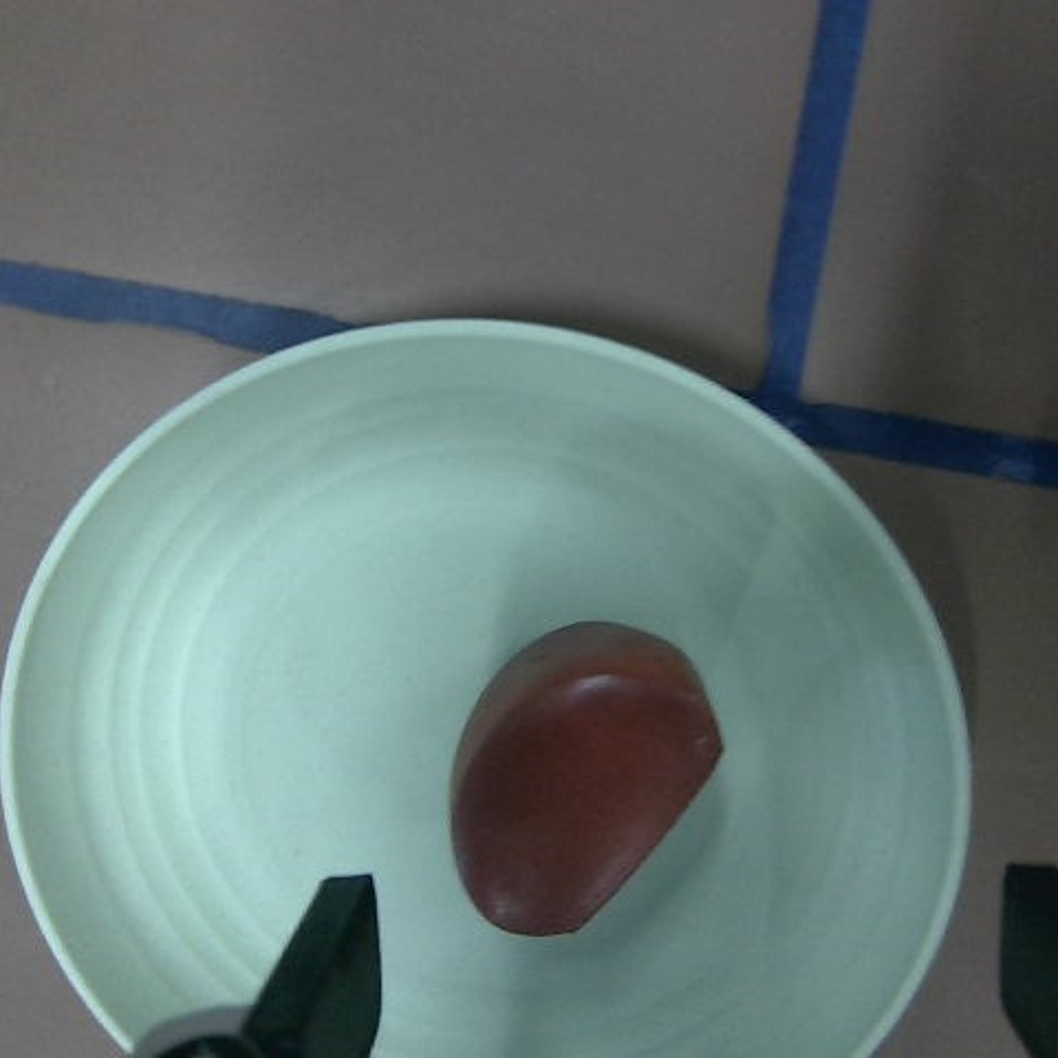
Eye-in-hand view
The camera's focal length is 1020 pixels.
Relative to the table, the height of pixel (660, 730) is 1.5 inches.
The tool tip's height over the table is 2.6 inches.
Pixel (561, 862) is 1.5 inches above the table.
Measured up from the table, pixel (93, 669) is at 0.8 inches.
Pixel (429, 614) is 0.0 inches above the table.
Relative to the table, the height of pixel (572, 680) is 1.2 inches.
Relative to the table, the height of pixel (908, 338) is 0.0 inches.
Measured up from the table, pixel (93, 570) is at 0.9 inches.
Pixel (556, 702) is 1.3 inches above the table.
